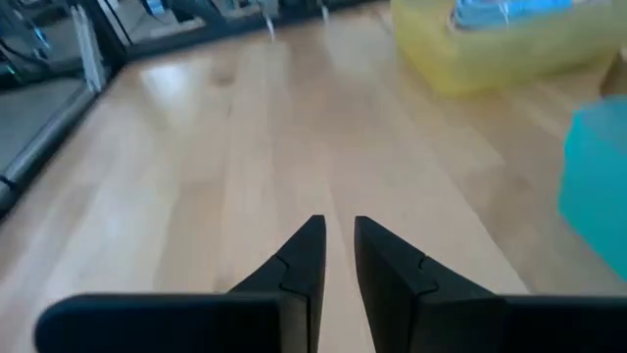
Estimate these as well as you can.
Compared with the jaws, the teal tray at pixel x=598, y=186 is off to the right.
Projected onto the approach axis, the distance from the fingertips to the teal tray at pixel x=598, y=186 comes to 6.1 centimetres.
